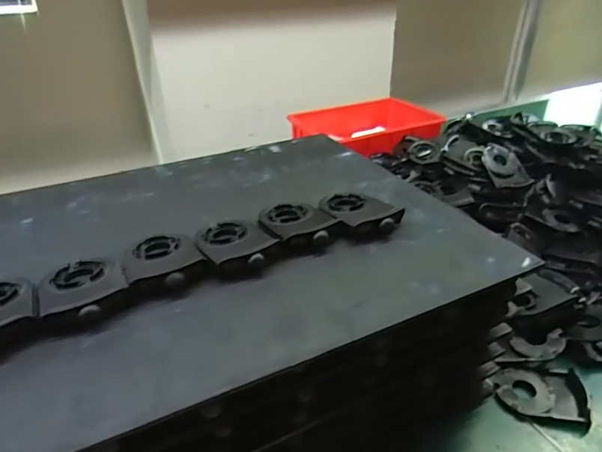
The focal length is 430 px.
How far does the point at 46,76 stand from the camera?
4.782 feet

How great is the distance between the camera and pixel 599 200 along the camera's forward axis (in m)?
0.595

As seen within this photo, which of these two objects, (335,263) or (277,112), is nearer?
(335,263)

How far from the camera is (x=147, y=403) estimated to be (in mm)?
243

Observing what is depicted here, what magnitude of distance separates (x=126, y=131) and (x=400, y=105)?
3.602 ft

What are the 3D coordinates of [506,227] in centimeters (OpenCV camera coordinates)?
(26.7, 0.2, 56.3)

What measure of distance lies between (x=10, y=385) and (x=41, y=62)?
150.1 cm

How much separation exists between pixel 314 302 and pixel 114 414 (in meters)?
0.142

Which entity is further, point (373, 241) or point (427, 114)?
point (427, 114)

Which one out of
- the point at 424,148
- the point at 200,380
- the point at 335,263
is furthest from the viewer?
the point at 424,148

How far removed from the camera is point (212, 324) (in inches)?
11.42

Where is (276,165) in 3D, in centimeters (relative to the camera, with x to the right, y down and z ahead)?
(-2.9, -7.4, 52.5)

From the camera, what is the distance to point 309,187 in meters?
0.470

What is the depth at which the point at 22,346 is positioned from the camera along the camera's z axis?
27.9 centimetres

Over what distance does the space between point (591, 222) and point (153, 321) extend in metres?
0.577

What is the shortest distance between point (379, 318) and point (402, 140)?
623mm

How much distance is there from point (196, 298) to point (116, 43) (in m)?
1.485

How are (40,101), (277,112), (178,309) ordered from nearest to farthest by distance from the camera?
(178,309), (277,112), (40,101)

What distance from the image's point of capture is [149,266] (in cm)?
33.3

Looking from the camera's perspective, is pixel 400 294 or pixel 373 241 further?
pixel 373 241

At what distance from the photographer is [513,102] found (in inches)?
49.74

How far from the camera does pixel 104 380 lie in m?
0.255

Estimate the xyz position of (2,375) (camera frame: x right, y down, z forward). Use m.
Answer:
(-0.181, 0.091, 0.263)
